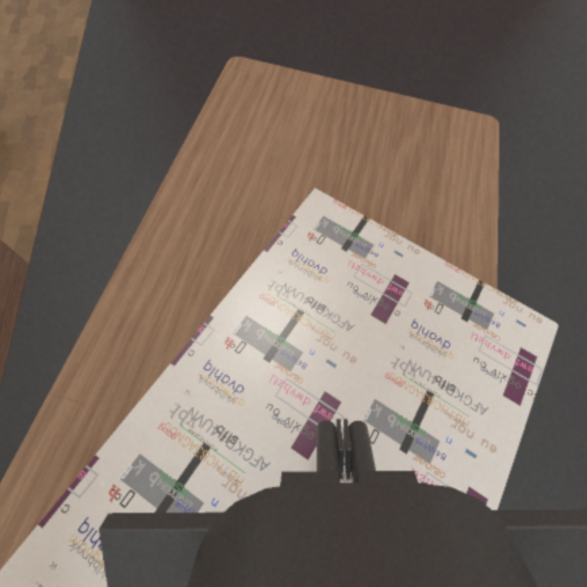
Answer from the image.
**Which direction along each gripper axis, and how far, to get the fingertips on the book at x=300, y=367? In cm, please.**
left by 1.7 cm, up by 0.9 cm, forward by 3.6 cm

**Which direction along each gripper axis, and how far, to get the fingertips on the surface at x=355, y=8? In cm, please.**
right by 2.8 cm, up by 25.4 cm, forward by 29.9 cm

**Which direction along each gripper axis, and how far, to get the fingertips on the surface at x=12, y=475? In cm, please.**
left by 15.2 cm, down by 3.8 cm, forward by 2.2 cm

